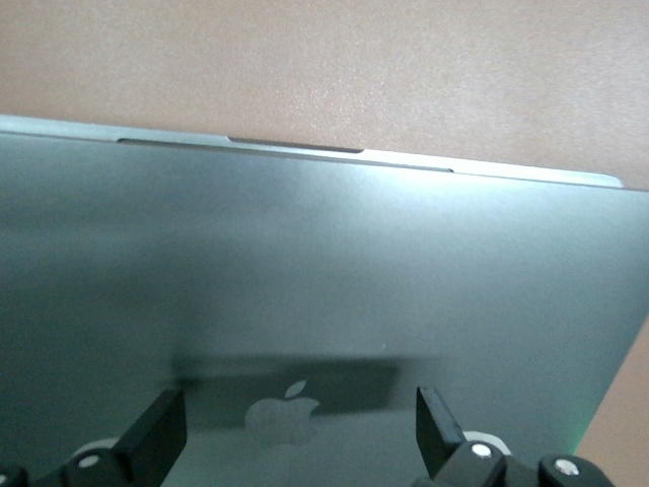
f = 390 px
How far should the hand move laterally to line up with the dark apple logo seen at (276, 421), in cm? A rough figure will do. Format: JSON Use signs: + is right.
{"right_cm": -1}

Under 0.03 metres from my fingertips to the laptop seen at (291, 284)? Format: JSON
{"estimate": false}

